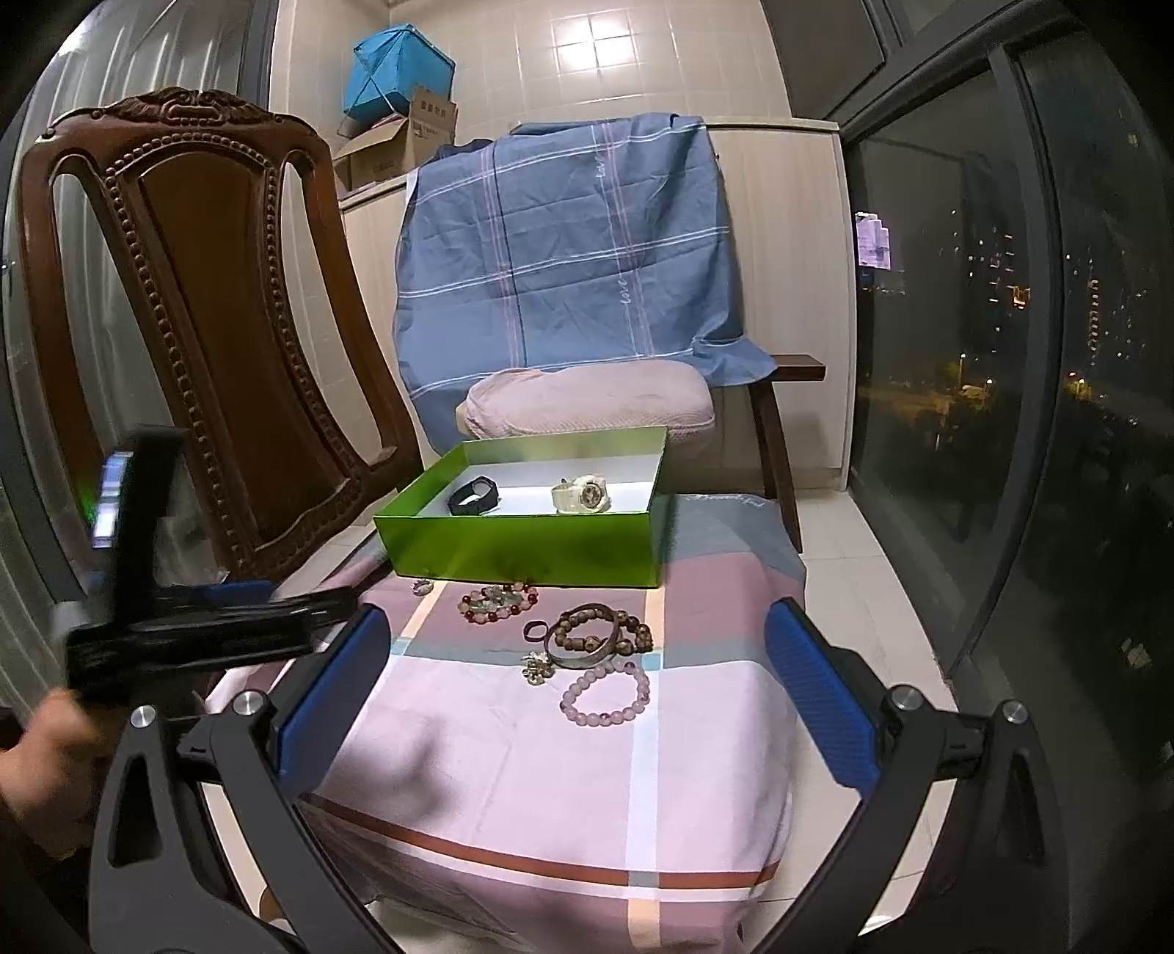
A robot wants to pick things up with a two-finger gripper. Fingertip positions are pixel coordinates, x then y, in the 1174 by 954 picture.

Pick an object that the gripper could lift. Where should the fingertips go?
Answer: [[596, 634], [635, 625]]

